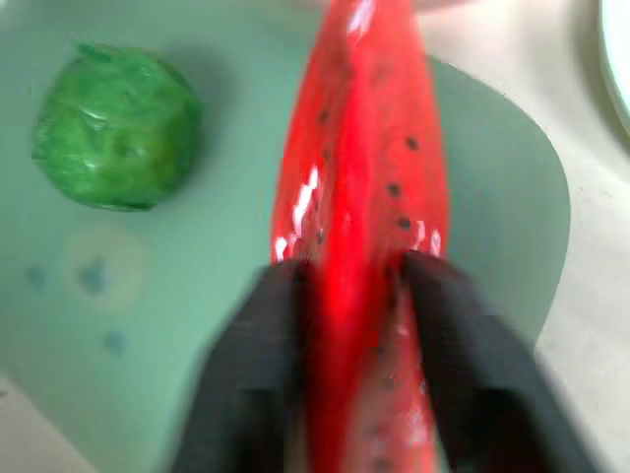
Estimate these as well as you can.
Depth reading at the spot at (x=489, y=63), in millimeters? Return JSON. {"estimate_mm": 150}
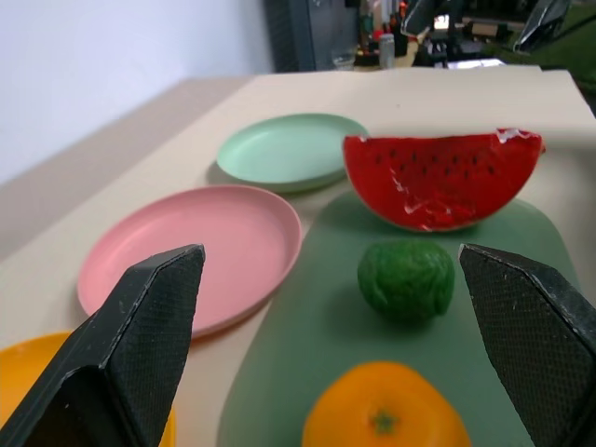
Depth reading at the spot at (x=46, y=337), in millimeters? Return JSON. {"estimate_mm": 266}
